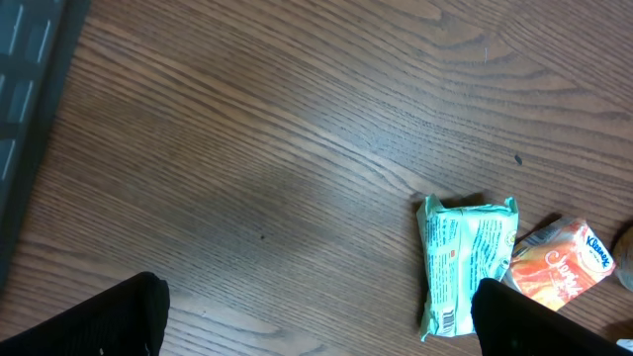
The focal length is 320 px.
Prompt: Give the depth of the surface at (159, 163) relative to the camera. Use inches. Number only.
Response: 9.5

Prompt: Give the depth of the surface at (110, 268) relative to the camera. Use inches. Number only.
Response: 9.8

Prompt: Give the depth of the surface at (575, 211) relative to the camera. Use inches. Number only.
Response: 10.9

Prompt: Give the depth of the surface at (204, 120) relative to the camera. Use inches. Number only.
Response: 9.5

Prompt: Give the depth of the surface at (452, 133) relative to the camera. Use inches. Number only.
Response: 10.2

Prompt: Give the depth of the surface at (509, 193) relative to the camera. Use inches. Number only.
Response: 10.6

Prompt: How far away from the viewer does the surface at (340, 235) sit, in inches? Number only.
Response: 10.3

